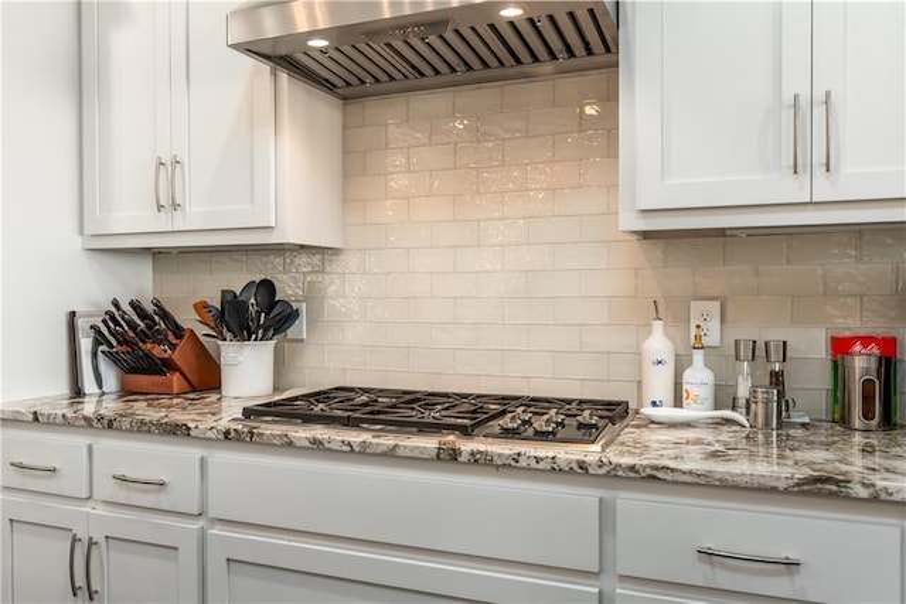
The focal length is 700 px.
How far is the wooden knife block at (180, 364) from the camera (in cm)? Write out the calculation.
Opposite edges: (120, 376), (218, 364)
Physical size ≈ 32.5 cm
Apparent size = √((218 − 120)² + (376 − 364)²) = 99 px
Distance from the camera = focal length × physical size / apparent size = 700 × 32.5 / 99 = 229.8 cm
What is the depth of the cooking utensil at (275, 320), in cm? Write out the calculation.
Opposite edges: (289, 301), (262, 340)
Physical size ≈ 14.7 cm
Apparent size = √((289 − 262)² + (340 − 301)²) = 47 px
Distance from the camera = focal length × physical size / apparent size = 700 × 14.7 / 47 = 218.9 cm
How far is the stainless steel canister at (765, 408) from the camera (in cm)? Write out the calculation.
Opposite edges: (765, 385), (765, 430)
Physical size ≈ 10.5 cm
Apparent size = 430 − 385 = 45 px
Distance from the camera = focal length × physical size / apparent size = 700 × 10.5 / 45 = 163.3 cm
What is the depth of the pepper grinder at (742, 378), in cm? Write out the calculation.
Opposite edges: (745, 338), (741, 414)
Physical size ≈ 19.2 cm
Apparent size = √((745 − 741)² + (414 − 338)²) = 76 px
Distance from the camera = focal length × physical size / apparent size = 700 × 19.2 / 76 = 176.8 cm
